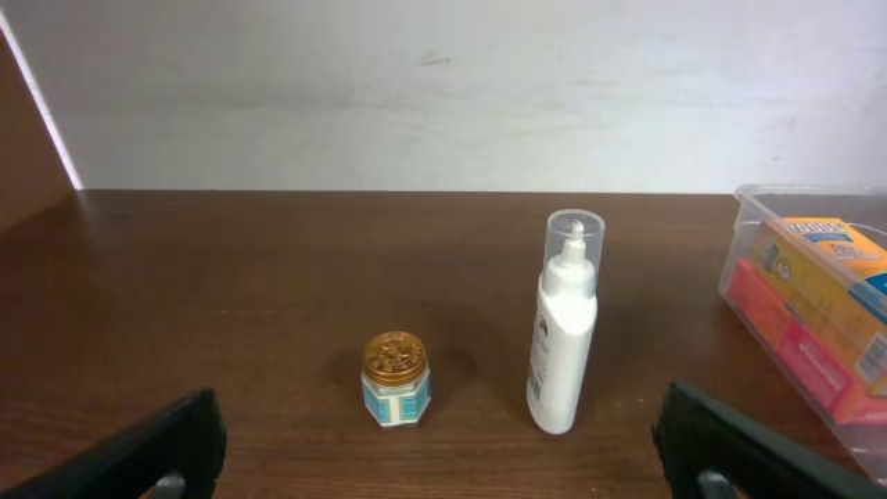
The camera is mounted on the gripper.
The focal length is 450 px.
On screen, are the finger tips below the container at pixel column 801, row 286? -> yes
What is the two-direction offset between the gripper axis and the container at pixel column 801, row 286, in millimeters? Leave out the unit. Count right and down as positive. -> 252, 89
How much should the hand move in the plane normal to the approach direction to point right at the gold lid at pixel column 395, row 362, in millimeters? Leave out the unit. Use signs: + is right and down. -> -30, 109
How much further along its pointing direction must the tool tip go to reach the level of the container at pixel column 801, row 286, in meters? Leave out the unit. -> 0.20
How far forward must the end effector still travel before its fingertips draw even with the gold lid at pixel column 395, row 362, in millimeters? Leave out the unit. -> 145
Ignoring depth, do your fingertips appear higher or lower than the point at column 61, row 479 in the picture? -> higher
